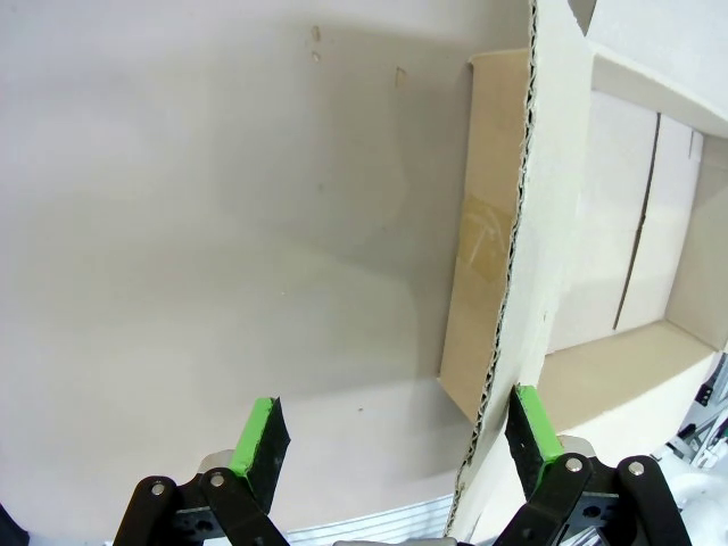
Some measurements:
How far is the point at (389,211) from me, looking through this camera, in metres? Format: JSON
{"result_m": 0.264}
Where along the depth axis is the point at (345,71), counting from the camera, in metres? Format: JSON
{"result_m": 0.221}
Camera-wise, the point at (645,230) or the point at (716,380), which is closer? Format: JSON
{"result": "point at (645,230)"}
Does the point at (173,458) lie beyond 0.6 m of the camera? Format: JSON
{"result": false}
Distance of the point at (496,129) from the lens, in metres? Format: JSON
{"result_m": 0.227}
